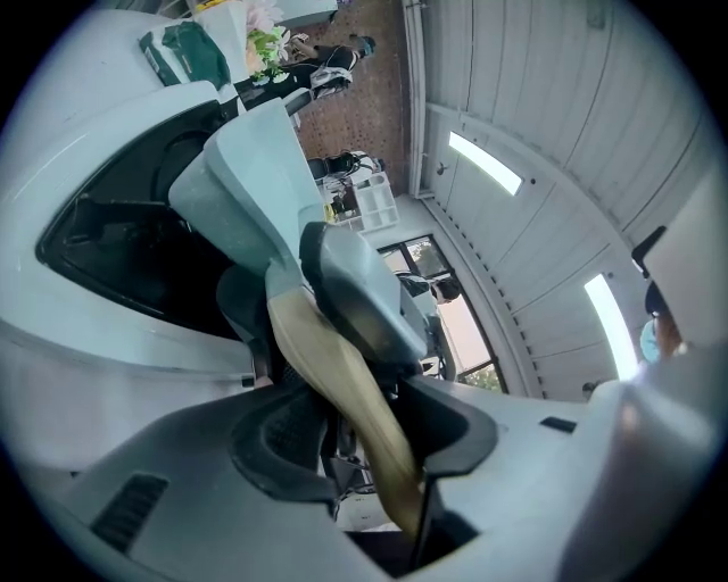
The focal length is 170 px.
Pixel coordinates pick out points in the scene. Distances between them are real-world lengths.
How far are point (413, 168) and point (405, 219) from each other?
105.0 cm

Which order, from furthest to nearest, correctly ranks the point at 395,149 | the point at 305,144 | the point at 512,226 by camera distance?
the point at 395,149 > the point at 305,144 > the point at 512,226

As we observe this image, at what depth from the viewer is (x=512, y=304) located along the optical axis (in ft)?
7.125

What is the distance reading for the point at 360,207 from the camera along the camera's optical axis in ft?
9.901

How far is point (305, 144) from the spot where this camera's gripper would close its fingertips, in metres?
3.344

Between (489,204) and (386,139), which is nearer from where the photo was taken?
(489,204)

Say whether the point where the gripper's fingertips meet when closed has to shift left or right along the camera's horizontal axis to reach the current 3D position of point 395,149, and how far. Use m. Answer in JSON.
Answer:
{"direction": "right", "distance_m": 0.640}

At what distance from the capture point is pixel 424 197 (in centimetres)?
329.4

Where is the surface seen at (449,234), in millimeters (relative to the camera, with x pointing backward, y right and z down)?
(-2962, 1683, -1101)

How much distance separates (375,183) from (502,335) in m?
3.425

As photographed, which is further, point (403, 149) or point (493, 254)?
point (403, 149)

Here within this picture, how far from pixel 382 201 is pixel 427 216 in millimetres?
1034

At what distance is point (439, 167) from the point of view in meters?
2.128

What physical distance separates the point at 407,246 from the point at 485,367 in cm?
264.1

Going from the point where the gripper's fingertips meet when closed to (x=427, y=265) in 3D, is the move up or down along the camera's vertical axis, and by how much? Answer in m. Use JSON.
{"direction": "up", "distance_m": 0.571}

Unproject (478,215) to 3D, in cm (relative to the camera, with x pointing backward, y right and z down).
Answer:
(-234.4, 190.5, -125.9)

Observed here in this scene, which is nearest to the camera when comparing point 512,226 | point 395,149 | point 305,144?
point 512,226

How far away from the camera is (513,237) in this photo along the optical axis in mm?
1815

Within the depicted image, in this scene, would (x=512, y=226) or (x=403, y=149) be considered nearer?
(x=512, y=226)

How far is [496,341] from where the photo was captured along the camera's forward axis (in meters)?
2.323

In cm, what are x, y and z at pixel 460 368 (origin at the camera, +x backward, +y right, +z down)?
(-247.4, 163.2, 126.3)

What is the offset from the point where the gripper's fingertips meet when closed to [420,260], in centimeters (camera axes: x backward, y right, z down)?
(-306.5, 112.9, -66.4)

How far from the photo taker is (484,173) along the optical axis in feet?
6.056

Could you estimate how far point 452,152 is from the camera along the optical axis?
87.56 inches

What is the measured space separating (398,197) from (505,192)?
7.636 feet

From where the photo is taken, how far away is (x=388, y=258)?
128.52 inches

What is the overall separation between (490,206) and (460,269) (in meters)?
1.204
